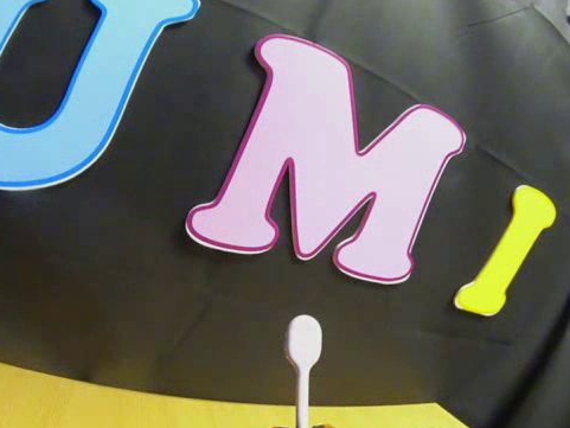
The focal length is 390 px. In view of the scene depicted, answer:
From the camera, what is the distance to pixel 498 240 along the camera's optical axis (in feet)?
2.036

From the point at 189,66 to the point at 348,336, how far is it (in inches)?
19.09

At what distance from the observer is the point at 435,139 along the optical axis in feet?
1.736

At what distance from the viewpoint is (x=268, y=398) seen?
0.548m

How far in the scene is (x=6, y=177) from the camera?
345 mm

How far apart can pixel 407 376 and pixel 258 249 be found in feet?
1.393

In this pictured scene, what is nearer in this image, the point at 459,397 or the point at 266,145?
the point at 266,145

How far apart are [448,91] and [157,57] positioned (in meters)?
0.411

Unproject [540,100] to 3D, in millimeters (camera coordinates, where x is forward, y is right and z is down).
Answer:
(591, 485, -274)

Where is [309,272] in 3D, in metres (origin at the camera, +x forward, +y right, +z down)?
(0.508, 0.034, 0.089)

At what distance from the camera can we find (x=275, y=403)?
559 mm

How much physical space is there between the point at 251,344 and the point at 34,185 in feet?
1.237

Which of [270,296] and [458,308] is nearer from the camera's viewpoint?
[270,296]

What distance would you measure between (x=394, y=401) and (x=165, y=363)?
458 millimetres

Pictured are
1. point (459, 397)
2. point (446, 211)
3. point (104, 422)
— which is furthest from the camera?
point (459, 397)

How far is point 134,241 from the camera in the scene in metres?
0.429

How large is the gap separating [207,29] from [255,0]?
70 millimetres

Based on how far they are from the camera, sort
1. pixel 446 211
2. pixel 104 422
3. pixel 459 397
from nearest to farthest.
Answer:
pixel 104 422, pixel 446 211, pixel 459 397

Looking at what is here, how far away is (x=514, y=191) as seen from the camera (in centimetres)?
61.2

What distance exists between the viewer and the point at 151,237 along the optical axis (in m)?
0.434

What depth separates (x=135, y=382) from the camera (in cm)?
48.5

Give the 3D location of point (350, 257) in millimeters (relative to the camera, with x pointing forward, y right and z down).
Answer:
(517, 90, 68)
